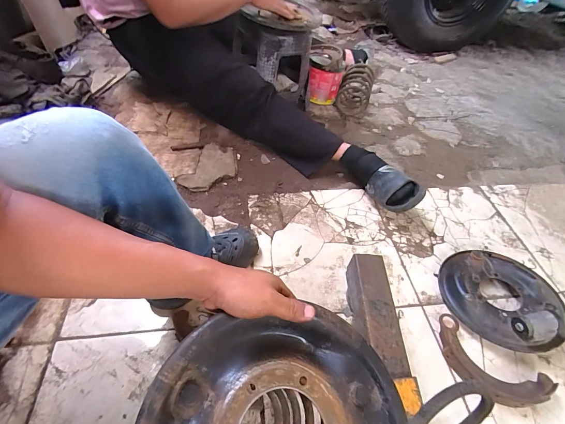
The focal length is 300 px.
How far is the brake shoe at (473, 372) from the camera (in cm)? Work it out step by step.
Edges: (439, 320), (554, 393)
Actual span across the view ≈ 28.7 cm
Apparent span = √((554 - 439)² + (393 - 320)²) = 136 px
Distance = focal length × actual span / apparent span = 300 × 28.7 / 136 = 63.3 cm
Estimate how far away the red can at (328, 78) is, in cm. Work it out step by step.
Edges: (327, 43), (324, 105)
Actual span across the view ≈ 26.3 cm
Apparent span = √((327 - 324)² + (105 - 43)²) = 62 px
Distance = focal length × actual span / apparent span = 300 × 26.3 / 62 = 127.3 cm
